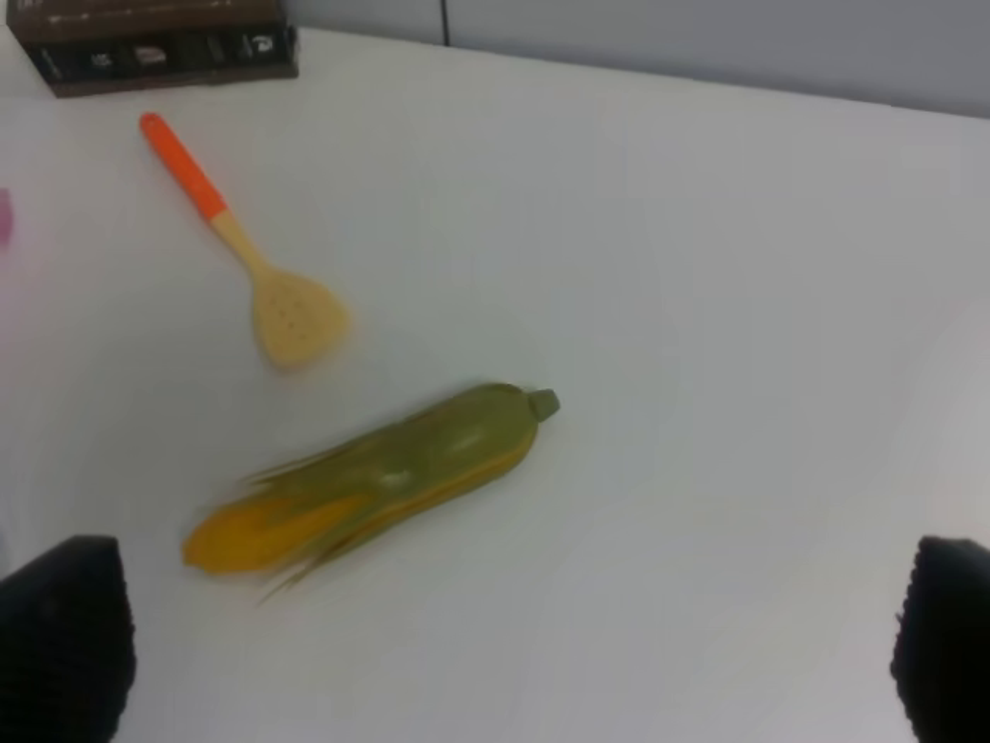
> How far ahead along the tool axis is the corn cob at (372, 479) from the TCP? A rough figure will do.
31 centimeters
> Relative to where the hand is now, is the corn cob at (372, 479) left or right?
left
